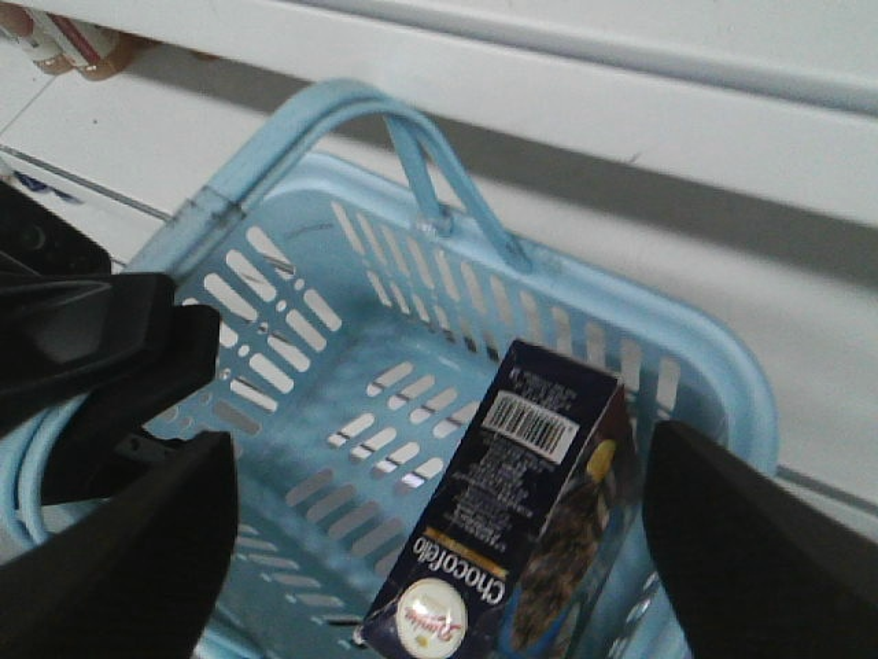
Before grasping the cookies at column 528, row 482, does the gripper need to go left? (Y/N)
N

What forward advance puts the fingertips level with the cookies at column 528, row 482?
about 8.6 cm

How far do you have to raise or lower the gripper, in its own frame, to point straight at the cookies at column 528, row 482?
down: 6.3 cm

